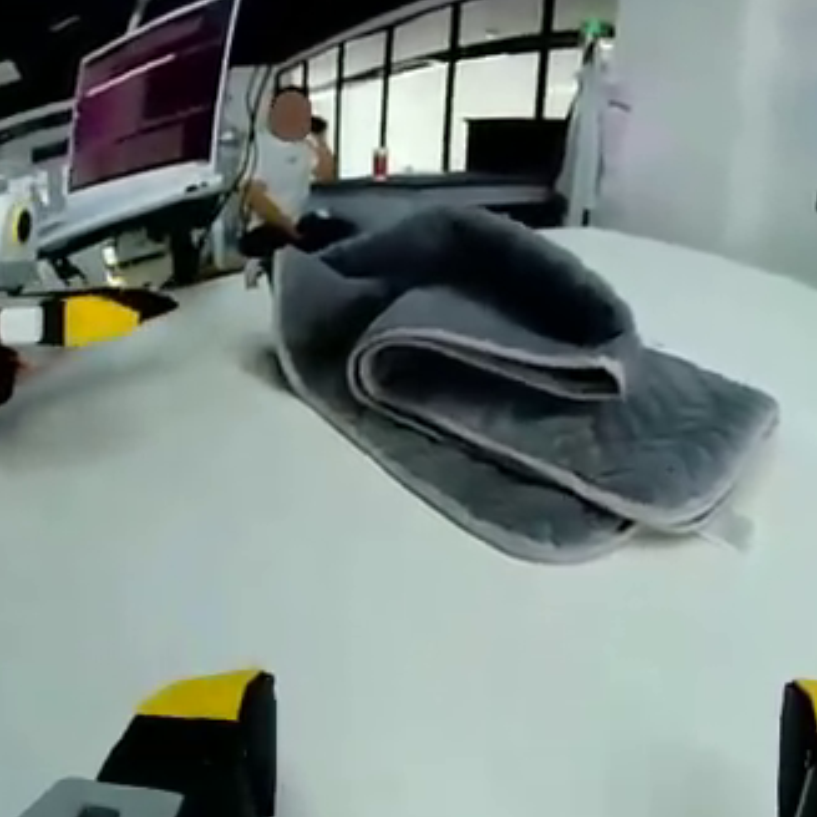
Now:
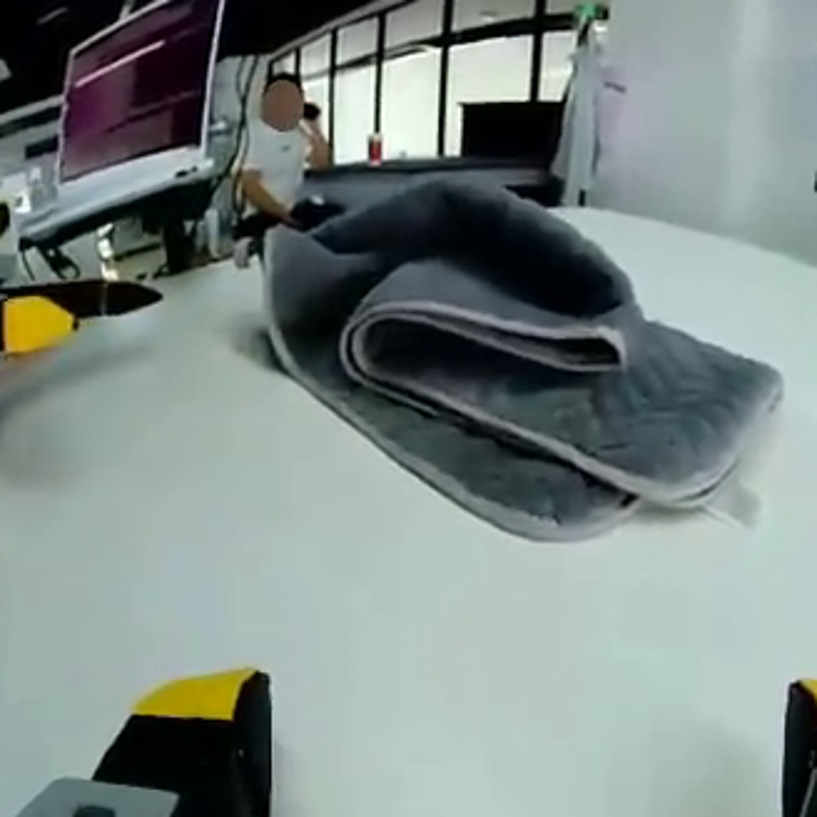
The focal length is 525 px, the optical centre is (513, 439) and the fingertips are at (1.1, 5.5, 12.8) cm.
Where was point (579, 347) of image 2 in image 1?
[580, 376]
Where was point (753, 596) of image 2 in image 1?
[745, 618]
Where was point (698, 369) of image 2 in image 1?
[697, 397]
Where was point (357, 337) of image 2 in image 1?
[365, 361]
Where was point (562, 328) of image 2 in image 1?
[564, 356]
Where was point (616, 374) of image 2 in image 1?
[616, 403]
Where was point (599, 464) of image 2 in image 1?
[597, 490]
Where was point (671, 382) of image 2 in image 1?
[670, 410]
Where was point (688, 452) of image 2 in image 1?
[685, 478]
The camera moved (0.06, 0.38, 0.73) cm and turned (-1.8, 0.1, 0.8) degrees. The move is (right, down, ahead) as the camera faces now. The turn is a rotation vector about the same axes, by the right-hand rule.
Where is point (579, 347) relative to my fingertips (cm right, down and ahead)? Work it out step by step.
Same point in image 1: (580, 376)
Lens distortion: too large to triangulate
Depth by eye ≈ 23.9 cm
Right of the camera = (x − centre x) × depth ÷ focal length = (579 − 513) × 23.9 ÷ 525 = 3.0 cm
Down from the camera = (y − centre y) × depth ÷ focal length = (347 − 439) × 23.9 ÷ 525 = -4.2 cm
Offset = (right, down, depth) − fingertips = (3.0, -4.2, 23.9) − (1.1, 5.5, 12.8) = (1.9, -9.7, 11.1) cm
Would the fingertips close on that exact spot? no
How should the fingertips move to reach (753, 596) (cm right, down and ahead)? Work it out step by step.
Same point in image 1: (745, 618)
Lens distortion: too large to triangulate
Depth by eye ≈ 17.0 cm
Right of the camera ≈ 8.7 cm
Down from the camera ≈ 5.7 cm
Offset = (right, down, depth) − fingertips = (8.7, 5.7, 17.0) − (1.1, 5.5, 12.8) = (7.6, 0.2, 4.2) cm
Would the fingertips close on that exact spot? no
